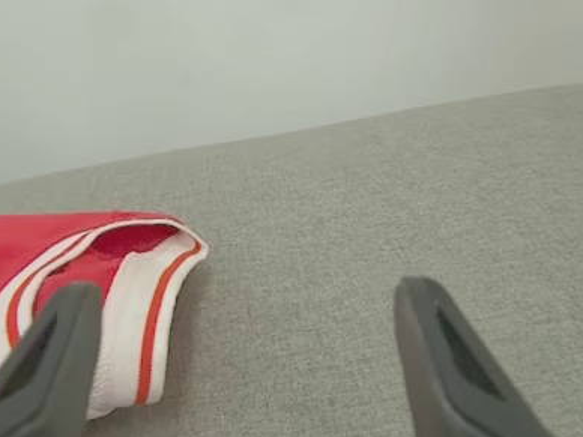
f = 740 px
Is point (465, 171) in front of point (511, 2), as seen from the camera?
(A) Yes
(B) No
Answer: (A) Yes
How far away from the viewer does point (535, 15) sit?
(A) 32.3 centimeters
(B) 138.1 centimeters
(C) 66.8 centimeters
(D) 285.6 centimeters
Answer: (C) 66.8 centimeters
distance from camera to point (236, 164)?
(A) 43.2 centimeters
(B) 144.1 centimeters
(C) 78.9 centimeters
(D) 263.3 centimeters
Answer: (A) 43.2 centimeters
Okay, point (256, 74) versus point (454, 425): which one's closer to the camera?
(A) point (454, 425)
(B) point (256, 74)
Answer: (A) point (454, 425)
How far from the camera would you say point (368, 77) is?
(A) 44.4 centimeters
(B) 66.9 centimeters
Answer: (B) 66.9 centimeters
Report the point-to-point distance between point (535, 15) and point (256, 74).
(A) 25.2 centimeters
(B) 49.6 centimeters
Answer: (A) 25.2 centimeters
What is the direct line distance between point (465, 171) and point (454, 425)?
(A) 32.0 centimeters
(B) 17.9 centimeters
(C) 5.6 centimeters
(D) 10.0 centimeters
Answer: (A) 32.0 centimeters
